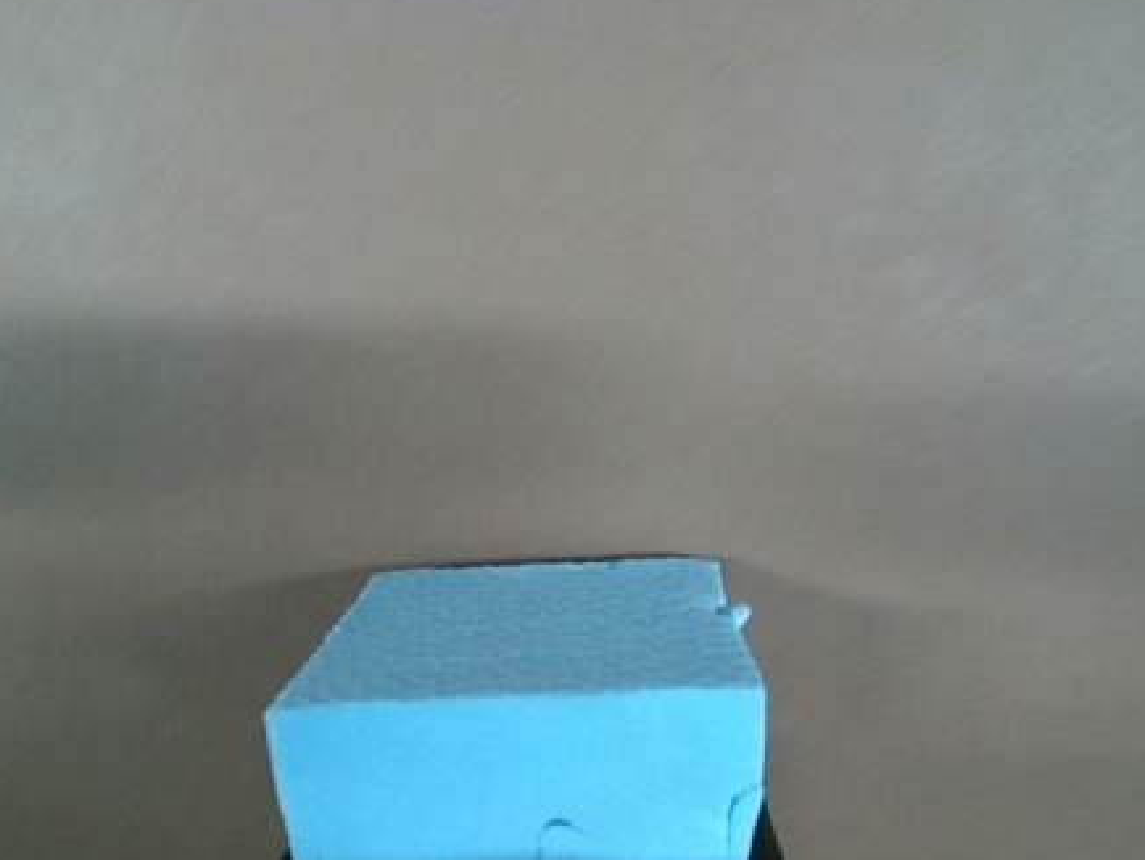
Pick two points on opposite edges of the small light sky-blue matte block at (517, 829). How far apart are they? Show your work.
True size ≈ 5.8 cm
Edge pixels: (287, 833), (754, 826)
Apparent size = √((754 − 287)² + (833 − 826)²) = 467 px
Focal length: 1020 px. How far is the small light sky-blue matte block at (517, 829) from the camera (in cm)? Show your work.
Distance = focal length × true size / apparent size = 1020 × 5.8 / 467 = 12.7 cm
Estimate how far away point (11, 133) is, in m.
0.175
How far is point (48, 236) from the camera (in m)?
0.178
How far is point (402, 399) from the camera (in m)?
0.181
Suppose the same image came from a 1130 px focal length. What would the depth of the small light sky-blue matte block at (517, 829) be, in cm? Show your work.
Distance = focal length × true size / apparent size = 1130 × 5.8 / 467 = 14.0 cm
